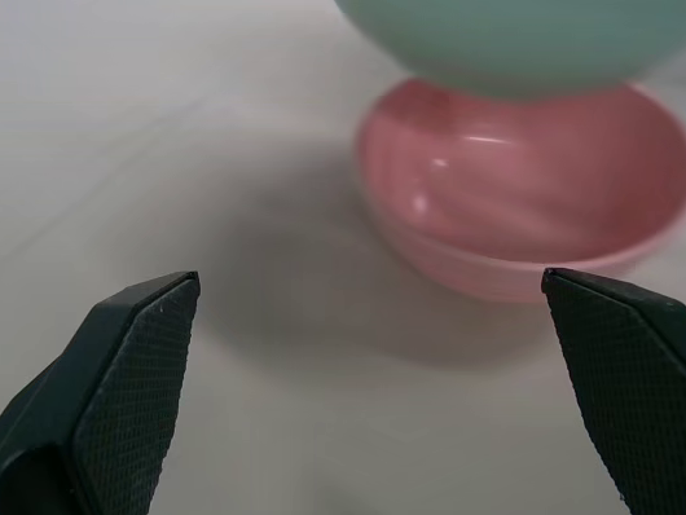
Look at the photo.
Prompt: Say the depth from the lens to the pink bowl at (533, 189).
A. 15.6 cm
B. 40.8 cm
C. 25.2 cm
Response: C.

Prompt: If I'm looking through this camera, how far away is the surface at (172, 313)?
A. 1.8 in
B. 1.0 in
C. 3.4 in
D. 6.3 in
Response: C.

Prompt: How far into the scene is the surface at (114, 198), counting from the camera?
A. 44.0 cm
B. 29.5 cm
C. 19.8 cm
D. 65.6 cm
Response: B.

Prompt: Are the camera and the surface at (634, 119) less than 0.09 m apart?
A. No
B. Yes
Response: A.

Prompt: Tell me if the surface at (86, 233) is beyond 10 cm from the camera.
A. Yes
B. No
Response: A.

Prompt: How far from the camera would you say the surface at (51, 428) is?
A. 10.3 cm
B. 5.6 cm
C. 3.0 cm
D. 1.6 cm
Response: B.

